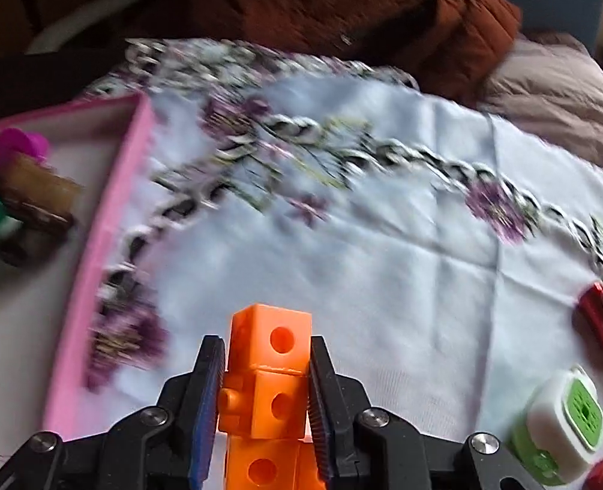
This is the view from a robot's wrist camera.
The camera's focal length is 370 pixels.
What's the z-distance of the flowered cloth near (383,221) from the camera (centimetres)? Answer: around 24.1 centimetres
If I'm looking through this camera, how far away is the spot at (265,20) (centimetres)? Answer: around 52.8 centimetres
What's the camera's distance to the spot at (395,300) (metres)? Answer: around 0.208 metres
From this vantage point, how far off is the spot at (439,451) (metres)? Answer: around 0.074 metres
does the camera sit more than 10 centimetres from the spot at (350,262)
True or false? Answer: true
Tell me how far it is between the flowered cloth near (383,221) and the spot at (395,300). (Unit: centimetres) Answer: around 5.8 centimetres
